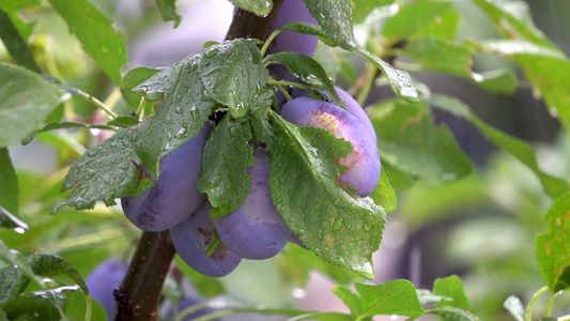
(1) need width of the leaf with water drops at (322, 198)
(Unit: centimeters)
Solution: 3.7 centimeters
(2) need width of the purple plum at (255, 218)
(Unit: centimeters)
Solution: 2.8 centimeters
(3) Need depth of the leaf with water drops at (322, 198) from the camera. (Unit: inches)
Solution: 14.7 inches
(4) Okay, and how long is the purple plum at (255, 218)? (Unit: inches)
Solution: 1.7 inches
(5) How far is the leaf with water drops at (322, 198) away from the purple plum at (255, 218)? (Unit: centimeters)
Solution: 3.1 centimeters
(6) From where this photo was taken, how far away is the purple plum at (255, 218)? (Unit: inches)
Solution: 15.3 inches
